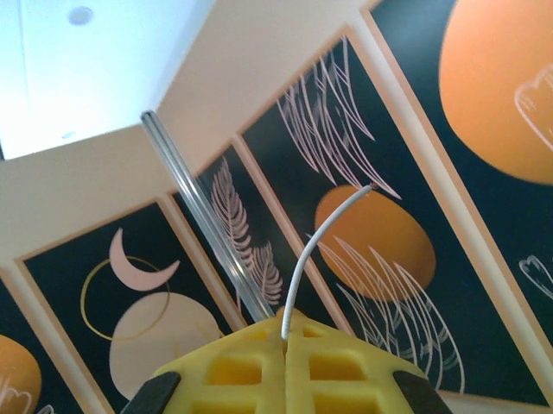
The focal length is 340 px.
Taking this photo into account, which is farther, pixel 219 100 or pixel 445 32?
pixel 219 100

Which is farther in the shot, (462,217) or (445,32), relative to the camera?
(462,217)

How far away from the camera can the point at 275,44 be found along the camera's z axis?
55.4 centimetres

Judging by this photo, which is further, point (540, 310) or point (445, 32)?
point (540, 310)

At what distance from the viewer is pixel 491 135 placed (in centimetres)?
39.7

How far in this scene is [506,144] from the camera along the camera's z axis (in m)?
0.389

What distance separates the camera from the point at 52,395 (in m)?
0.654

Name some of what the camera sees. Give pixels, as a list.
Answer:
- cable [303, 257]

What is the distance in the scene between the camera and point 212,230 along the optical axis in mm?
907

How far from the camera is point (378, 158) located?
51.1cm

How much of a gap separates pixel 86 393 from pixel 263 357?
2.626 feet

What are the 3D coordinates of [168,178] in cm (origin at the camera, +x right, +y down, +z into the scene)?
(-28.6, -8.6, 90.3)

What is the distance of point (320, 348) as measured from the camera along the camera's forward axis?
7.2 cm

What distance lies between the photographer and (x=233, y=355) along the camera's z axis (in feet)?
0.231

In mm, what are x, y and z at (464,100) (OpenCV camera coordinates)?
(223, -131, 400)

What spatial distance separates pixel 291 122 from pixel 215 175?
30.1 centimetres

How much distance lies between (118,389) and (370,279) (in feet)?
1.882

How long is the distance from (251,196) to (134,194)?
1.006 ft
